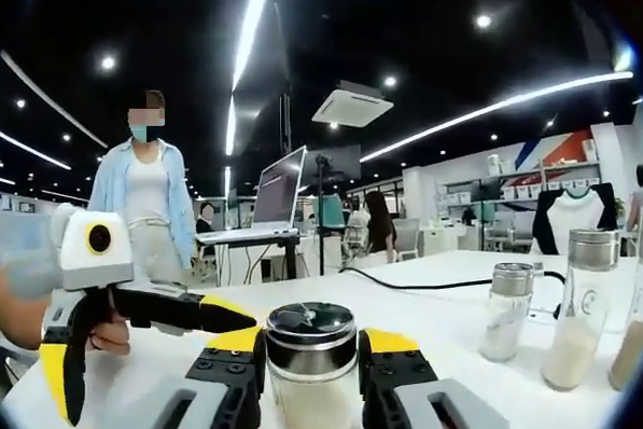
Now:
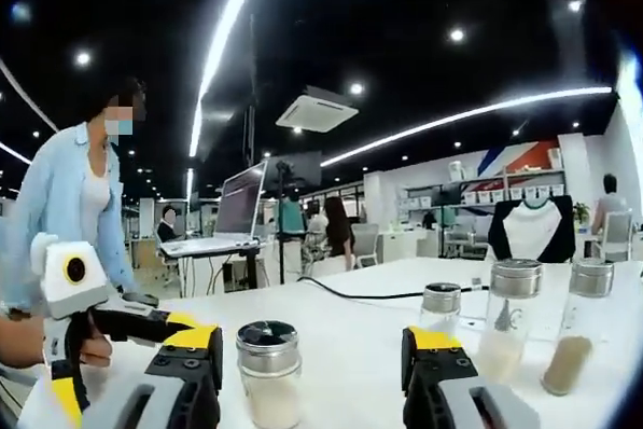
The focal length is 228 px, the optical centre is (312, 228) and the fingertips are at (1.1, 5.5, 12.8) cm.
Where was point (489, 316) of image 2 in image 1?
[564, 299]
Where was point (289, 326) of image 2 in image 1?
[340, 308]
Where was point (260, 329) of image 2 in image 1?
[300, 312]
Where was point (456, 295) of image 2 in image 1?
[529, 275]
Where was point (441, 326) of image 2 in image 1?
[509, 315]
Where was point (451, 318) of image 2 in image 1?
[521, 305]
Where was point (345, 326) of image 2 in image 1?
[395, 318]
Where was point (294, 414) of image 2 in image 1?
out of view
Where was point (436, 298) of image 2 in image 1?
[508, 277]
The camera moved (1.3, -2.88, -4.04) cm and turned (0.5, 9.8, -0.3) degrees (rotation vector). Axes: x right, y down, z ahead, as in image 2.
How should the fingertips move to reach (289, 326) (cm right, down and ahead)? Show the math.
In image 1: (340, 308)
Lens distortion: too large to triangulate
Depth ≈ 15.3 cm
Right of the camera ≈ -1.7 cm
Down from the camera ≈ 7.0 cm
Offset = (right, down, depth) - fingertips = (-1.7, 7.0, 15.3) - (1.1, 5.5, 12.8) = (-2.8, 1.5, 2.5) cm
Would closing now pinch that exact spot? no
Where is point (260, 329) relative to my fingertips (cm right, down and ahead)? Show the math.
In image 1: (300, 312)
Lens distortion: too large to triangulate
Depth ≈ 14.7 cm
Right of the camera ≈ -3.7 cm
Down from the camera ≈ 7.2 cm
Offset = (right, down, depth) - fingertips = (-3.7, 7.2, 14.7) - (1.1, 5.5, 12.8) = (-4.8, 1.7, 1.9) cm
Would closing now pinch that exact spot? no
